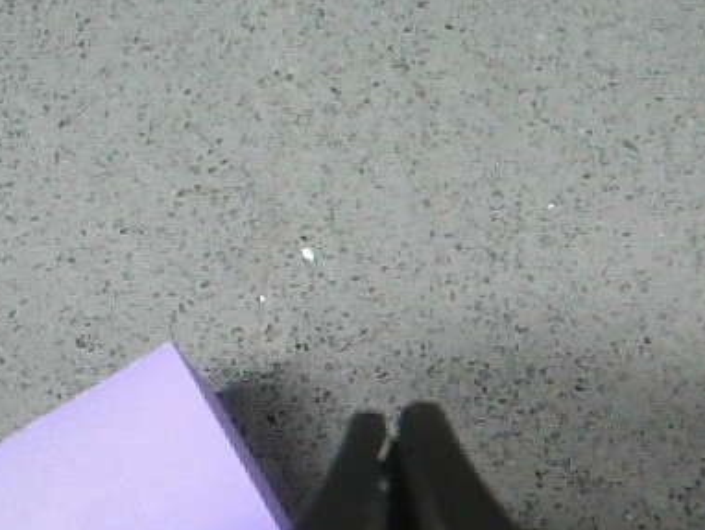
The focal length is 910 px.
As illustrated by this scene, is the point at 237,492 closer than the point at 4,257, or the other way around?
the point at 237,492

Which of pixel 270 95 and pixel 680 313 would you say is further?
pixel 270 95

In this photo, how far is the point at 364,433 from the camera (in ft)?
0.352

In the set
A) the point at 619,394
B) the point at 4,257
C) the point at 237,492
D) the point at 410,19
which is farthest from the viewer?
the point at 410,19

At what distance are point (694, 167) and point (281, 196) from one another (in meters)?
0.142

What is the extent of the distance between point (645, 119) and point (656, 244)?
0.048 metres

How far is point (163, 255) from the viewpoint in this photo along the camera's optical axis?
0.305 meters

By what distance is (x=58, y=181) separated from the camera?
12.43 inches

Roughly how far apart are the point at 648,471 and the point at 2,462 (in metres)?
0.180

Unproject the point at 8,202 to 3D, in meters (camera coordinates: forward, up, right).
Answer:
(0.314, 0.021, -0.116)

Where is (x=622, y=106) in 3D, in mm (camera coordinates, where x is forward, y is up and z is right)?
(317, 56, 96)

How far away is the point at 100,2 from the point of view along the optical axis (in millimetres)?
341

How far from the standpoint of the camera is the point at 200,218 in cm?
30.9

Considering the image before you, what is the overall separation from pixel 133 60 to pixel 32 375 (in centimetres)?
11.7

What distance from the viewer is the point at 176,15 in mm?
338

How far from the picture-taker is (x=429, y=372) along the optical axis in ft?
0.942

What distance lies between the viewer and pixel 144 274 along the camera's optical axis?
303mm

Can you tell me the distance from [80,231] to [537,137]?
0.159 metres

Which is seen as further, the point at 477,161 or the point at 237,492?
the point at 477,161

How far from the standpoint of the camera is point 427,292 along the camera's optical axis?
296 millimetres

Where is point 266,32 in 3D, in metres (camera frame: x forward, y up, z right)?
(0.333, 0.086, -0.032)

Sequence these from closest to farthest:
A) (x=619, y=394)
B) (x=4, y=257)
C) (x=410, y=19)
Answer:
(x=619, y=394) → (x=4, y=257) → (x=410, y=19)

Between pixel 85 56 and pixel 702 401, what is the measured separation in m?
0.242
